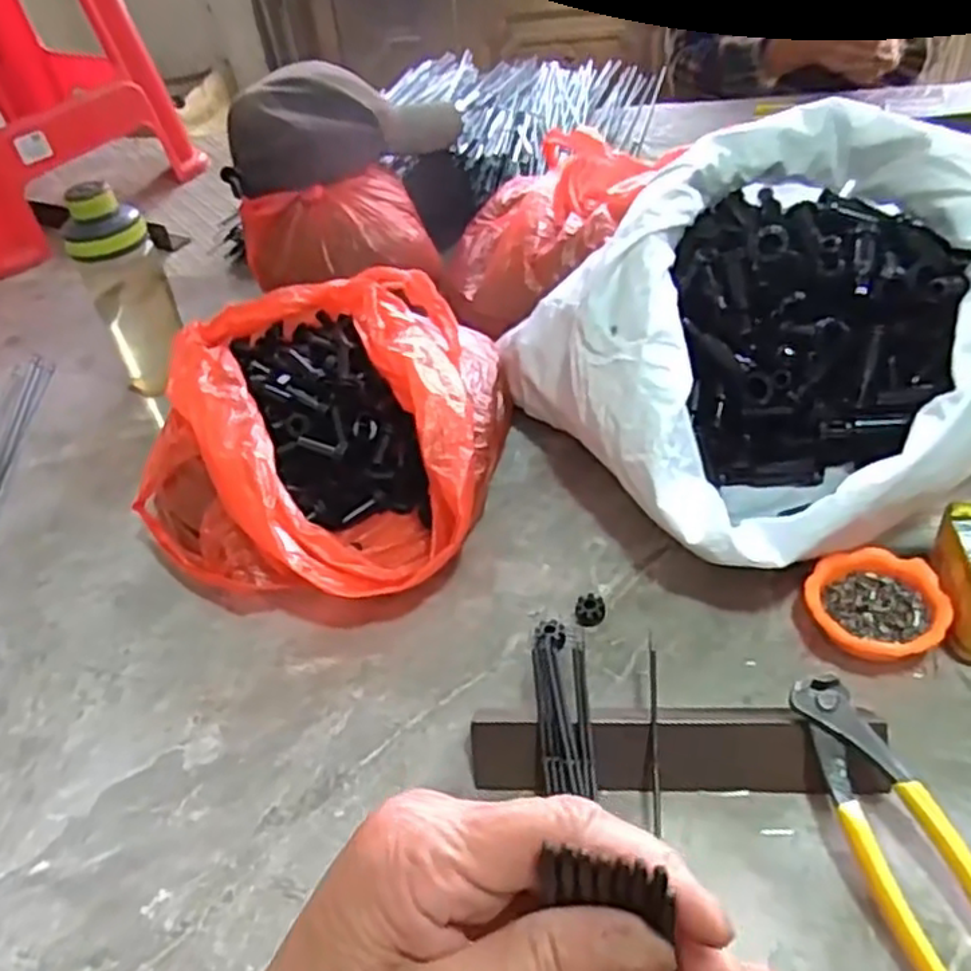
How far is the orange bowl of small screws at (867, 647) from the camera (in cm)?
48.6
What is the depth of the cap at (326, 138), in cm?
85.3
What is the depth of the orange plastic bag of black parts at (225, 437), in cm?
64.4
